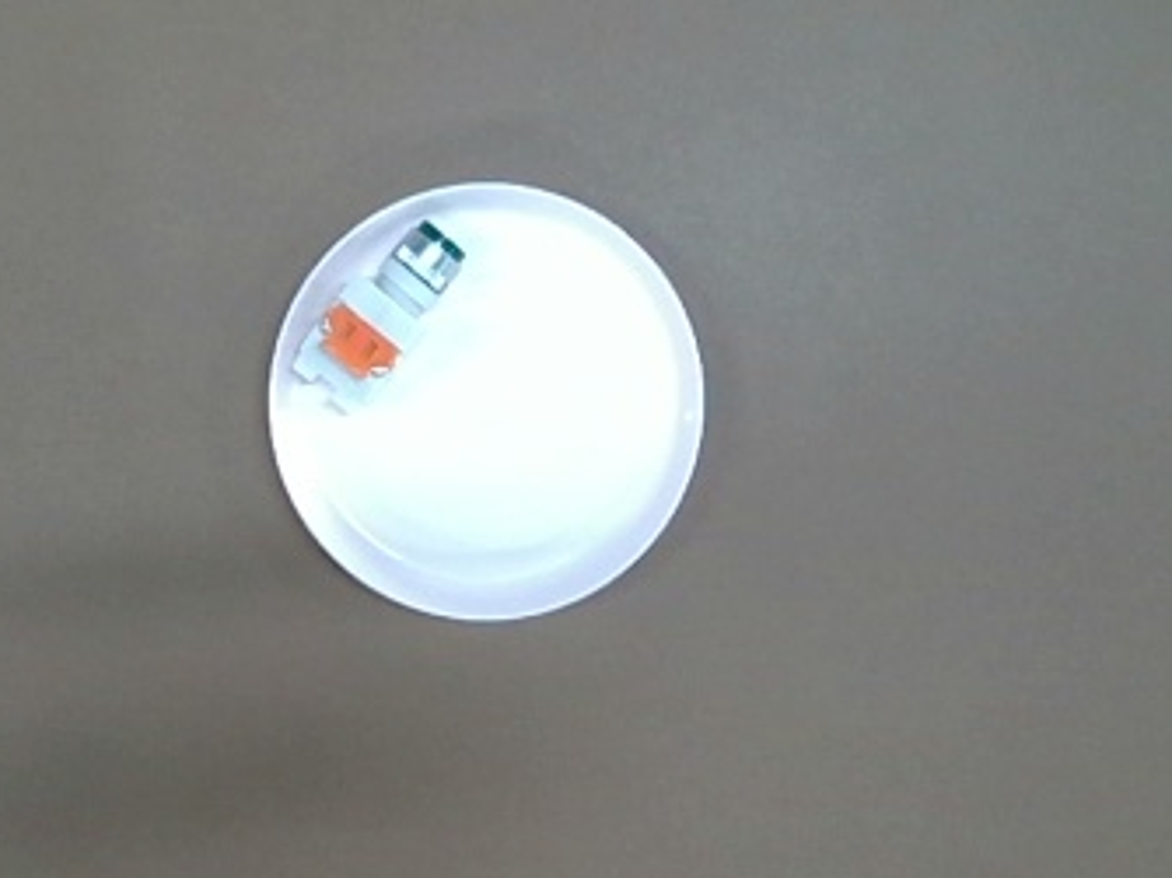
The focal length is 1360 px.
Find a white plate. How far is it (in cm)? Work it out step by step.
Pixel: (547, 473)
Opposite edges: (267, 402), (704, 402)
Size in the image = 704 - 267 = 437 px
Real size ~ 18.6 cm
Depth = focal length * real size / size in the image = 1360 * 18.6 / 437 = 57.9 cm
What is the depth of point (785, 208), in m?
0.578
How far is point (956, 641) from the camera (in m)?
0.605
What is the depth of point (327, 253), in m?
0.581
